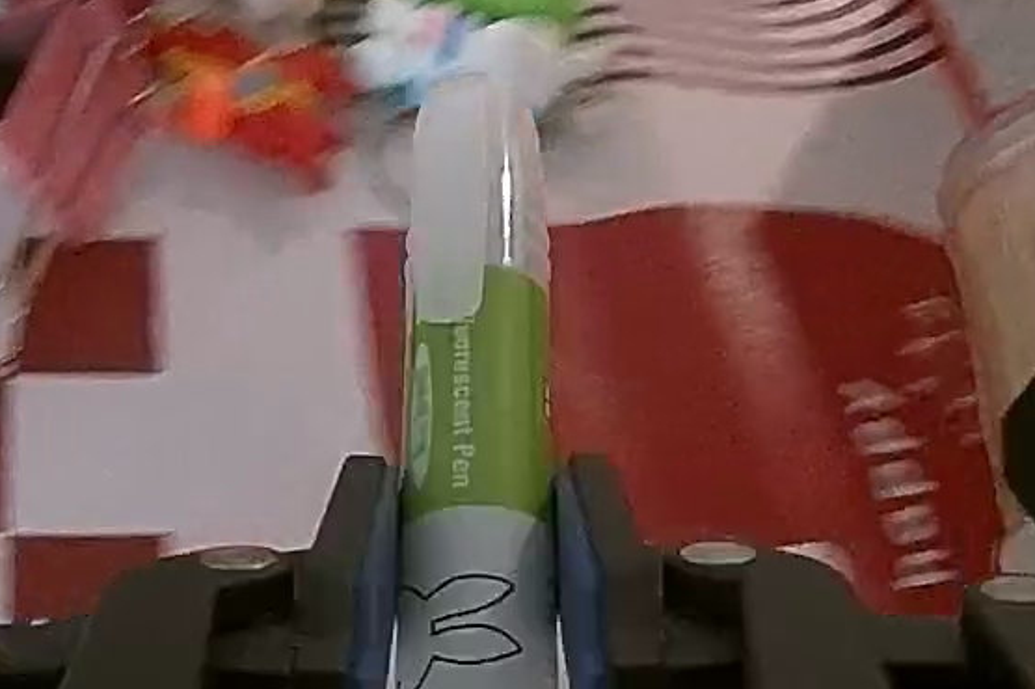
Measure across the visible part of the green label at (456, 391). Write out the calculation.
Physical span ≈ 1.6 cm
Edges: (404, 391), (546, 391)
Apparent span = 546 - 404 = 142 px
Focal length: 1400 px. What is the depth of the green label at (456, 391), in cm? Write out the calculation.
Depth = focal length * physical span / apparent span = 1400 * 1.6 / 142 = 15.8 cm
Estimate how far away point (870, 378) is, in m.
0.287
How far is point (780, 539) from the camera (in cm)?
25.6
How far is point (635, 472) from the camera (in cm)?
26.2
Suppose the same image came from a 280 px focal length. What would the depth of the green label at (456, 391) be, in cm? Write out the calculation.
Depth = focal length * physical span / apparent span = 280 * 1.6 / 142 = 3.2 cm
